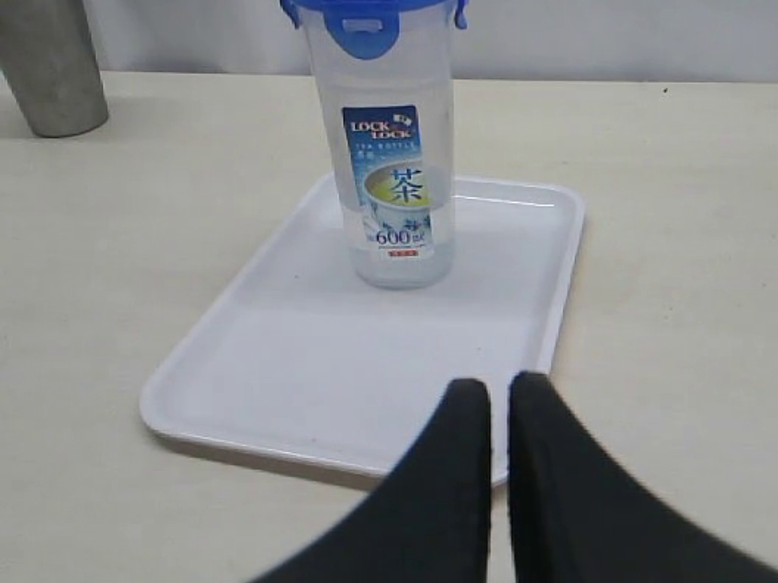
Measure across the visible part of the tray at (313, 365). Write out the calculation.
Real span ≈ 19.9 cm
Opposite edges: (228, 288), (554, 347)
Span in pixels = √((554 - 228)² + (347 - 288)²) = 331 px
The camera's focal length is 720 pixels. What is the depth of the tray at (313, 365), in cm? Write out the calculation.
Distance from the camera = focal length × real span / span in pixels = 720 × 19.9 / 331 = 43.3 cm
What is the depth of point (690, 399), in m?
0.374
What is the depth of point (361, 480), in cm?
33.7
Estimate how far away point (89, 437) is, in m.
0.360
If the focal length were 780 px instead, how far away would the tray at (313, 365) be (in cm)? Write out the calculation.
Distance from the camera = focal length × real span / span in pixels = 780 × 19.9 / 331 = 46.9 cm
